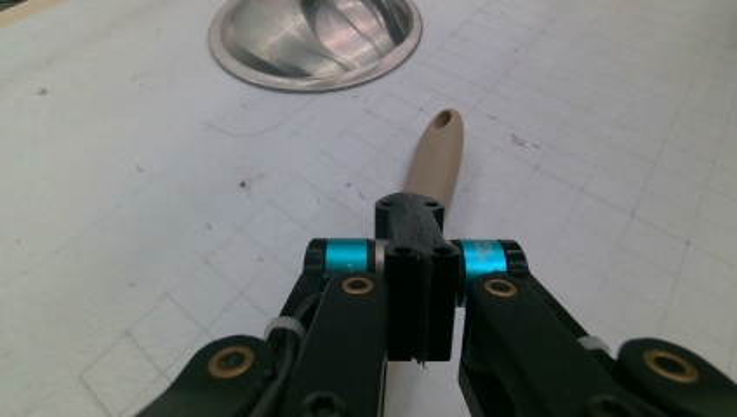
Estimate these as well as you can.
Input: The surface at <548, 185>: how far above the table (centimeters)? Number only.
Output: 0.0
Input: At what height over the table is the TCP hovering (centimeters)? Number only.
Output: 5.2
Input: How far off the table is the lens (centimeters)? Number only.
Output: 15.0
